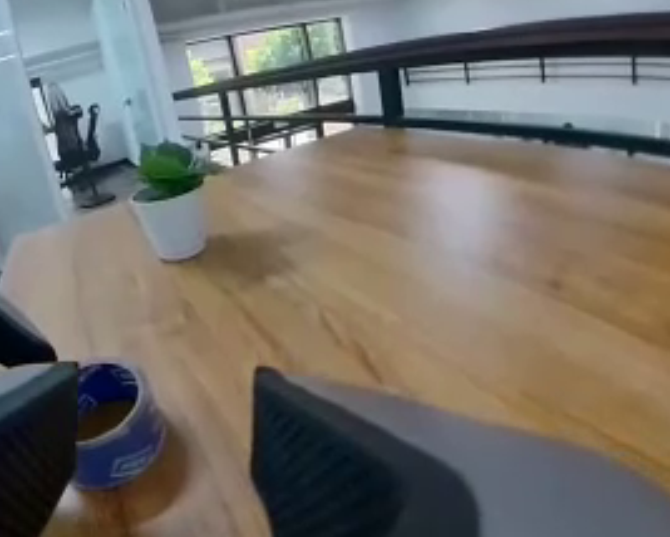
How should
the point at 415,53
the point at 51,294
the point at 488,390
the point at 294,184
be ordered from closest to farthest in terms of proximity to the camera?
the point at 488,390 < the point at 51,294 < the point at 294,184 < the point at 415,53

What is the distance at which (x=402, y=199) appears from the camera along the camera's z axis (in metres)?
0.63

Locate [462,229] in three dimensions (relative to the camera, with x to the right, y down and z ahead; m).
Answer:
(0.165, -0.046, 0.523)

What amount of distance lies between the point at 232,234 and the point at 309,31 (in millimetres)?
7185

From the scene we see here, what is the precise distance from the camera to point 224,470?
24.7 cm

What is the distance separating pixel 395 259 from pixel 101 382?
13.44 inches

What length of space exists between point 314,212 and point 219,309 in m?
0.27

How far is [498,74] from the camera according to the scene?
19.037 ft

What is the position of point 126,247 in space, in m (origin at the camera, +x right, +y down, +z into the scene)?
(-0.331, -0.026, 0.556)

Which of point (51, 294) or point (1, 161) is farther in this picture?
point (1, 161)

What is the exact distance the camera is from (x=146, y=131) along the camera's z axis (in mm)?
2886

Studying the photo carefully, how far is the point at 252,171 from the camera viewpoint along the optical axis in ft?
2.82

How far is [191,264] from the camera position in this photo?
0.49m

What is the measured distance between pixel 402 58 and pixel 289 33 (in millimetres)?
6110

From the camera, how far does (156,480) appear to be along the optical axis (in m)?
0.23

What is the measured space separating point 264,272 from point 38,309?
304mm

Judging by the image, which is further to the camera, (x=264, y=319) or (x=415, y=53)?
(x=415, y=53)

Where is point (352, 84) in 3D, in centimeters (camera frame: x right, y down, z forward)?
(51.4, -342.4, 700.4)

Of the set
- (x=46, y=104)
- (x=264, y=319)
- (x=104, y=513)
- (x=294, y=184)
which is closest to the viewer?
(x=104, y=513)

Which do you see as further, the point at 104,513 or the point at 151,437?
the point at 151,437

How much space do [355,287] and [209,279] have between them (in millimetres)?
174

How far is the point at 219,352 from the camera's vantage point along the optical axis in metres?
0.35

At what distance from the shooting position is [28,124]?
6.341 ft
